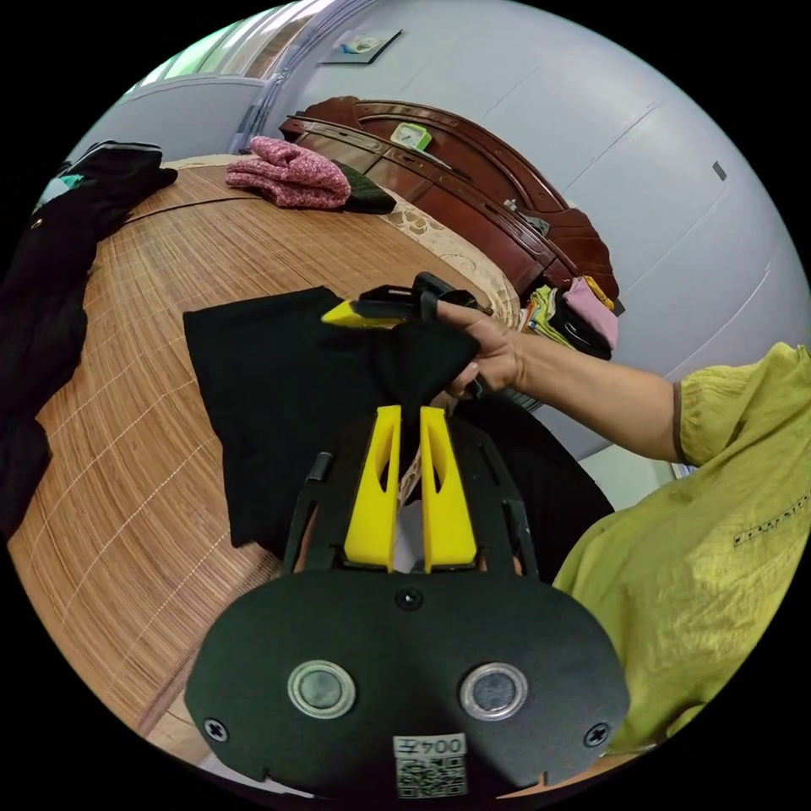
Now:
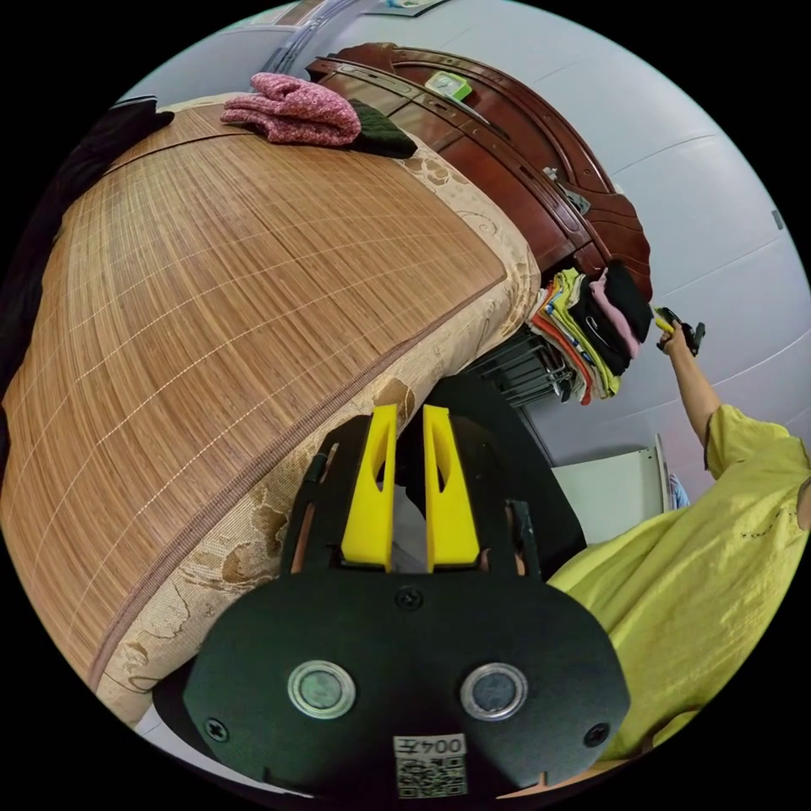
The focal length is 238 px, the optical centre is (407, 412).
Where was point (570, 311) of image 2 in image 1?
[550, 322]
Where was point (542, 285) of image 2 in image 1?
[522, 306]
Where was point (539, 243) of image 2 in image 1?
[512, 270]
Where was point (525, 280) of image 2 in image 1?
[507, 304]
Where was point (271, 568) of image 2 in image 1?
hidden
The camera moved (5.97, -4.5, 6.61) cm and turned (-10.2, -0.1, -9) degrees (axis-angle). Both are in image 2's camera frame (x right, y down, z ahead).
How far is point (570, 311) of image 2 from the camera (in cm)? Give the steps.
Match in image 1: (550, 322)
Lens distortion: too large to triangulate
Estimated depth ~ 50.2 cm
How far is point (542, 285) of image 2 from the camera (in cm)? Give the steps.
Match in image 1: (522, 306)
Lens distortion: too large to triangulate
Estimated depth ~ 66.3 cm
